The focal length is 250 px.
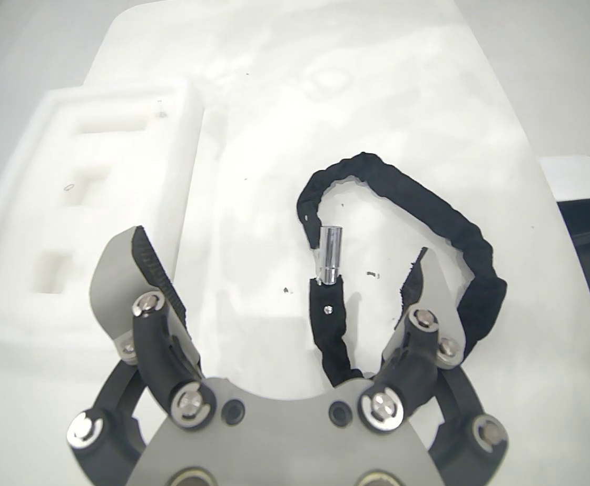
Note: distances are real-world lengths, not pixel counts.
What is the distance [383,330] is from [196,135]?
0.298 metres

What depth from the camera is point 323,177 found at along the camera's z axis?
256 millimetres

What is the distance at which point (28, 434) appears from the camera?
0.650 feet

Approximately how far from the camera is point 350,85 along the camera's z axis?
12.78 inches

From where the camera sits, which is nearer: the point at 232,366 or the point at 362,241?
the point at 232,366

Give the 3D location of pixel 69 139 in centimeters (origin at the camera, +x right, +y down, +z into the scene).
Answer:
(-26.5, -12.1, 27.2)

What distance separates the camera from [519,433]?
0.623 ft

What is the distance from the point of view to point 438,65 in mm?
331

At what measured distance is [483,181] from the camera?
26.8cm

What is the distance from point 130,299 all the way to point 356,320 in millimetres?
187

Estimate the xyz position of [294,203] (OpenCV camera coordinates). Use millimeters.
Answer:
(0, -42, 269)

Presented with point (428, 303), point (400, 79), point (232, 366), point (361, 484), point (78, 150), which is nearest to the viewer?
point (361, 484)

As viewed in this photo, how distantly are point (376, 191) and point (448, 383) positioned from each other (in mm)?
210

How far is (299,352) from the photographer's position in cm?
22.0

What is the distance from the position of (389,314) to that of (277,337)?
101 millimetres

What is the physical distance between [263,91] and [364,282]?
278 millimetres

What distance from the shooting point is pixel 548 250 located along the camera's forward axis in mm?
240

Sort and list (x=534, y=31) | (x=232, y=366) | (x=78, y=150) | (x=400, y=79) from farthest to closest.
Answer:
(x=534, y=31)
(x=400, y=79)
(x=78, y=150)
(x=232, y=366)

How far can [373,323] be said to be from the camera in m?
0.225

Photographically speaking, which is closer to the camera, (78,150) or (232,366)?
(232,366)

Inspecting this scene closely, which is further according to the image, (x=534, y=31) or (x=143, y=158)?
(x=534, y=31)

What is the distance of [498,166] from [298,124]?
23.4 cm

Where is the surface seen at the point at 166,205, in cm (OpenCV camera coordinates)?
(-12.4, -3.6, 23.8)
